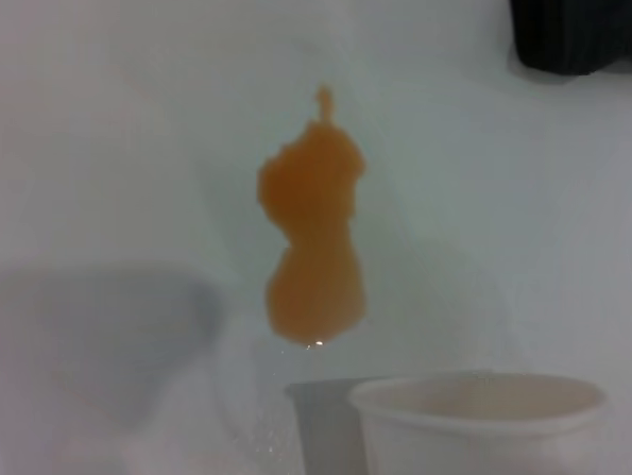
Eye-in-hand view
- distance camera the puddle located at (314, 232)
(Unit: cm)
- Approximately 22.2 cm
- Using depth, how far is the puddle located at (314, 232) from pixel (267, 327) in cm?
- Approximately 3.7 cm
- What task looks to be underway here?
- Probably dealing with a spill, such as wiping it up, though no wiping is visible yet.
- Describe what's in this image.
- An orange-brown liquid spill sits on a pale, shiny surface, with a white cup at the bottom right and part of a black object in the top right corner.
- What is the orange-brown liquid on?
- a pale, shiny surface
